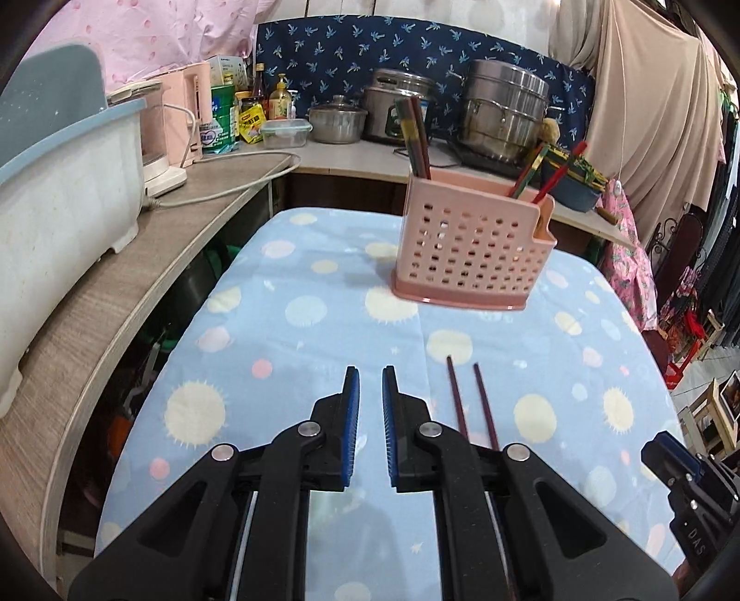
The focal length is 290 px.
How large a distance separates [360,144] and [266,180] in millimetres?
504

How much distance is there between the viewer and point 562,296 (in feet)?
1.238

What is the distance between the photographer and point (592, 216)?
70.7 centimetres

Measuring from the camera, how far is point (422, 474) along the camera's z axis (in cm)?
6.4

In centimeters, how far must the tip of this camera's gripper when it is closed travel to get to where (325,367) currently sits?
13.4

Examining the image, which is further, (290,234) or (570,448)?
(290,234)

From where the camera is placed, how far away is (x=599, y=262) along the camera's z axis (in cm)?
77.8

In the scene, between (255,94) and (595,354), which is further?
(255,94)

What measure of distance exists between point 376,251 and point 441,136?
0.962 meters

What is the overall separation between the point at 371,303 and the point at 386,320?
0.030m

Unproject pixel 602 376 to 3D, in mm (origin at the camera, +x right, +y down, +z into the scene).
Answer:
(295, 98, 262)

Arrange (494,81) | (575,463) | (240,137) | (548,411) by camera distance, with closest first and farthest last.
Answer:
(575,463)
(548,411)
(494,81)
(240,137)

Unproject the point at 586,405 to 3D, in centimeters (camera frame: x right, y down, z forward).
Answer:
(24.0, 11.8, 23.3)

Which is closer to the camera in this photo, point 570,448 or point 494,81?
point 570,448

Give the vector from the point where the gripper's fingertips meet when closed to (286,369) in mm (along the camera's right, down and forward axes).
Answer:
(-78, 29, 117)

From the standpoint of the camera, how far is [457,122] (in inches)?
39.53

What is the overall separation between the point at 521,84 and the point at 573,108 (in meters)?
0.491

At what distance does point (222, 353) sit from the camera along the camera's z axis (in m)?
0.248

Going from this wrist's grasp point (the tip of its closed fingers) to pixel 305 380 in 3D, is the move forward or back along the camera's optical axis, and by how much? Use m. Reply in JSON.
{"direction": "forward", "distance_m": 0.111}

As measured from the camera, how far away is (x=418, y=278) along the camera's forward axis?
0.319m

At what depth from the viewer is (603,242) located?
0.743m

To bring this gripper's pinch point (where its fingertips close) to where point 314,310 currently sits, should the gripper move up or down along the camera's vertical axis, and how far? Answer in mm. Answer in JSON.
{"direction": "up", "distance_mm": 23}

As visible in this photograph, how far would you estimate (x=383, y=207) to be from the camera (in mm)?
761

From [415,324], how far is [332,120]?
70.5cm

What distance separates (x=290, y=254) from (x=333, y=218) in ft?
0.420

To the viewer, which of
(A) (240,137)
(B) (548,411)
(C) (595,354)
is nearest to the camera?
(B) (548,411)

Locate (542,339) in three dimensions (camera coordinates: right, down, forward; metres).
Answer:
(0.213, 0.049, 0.305)
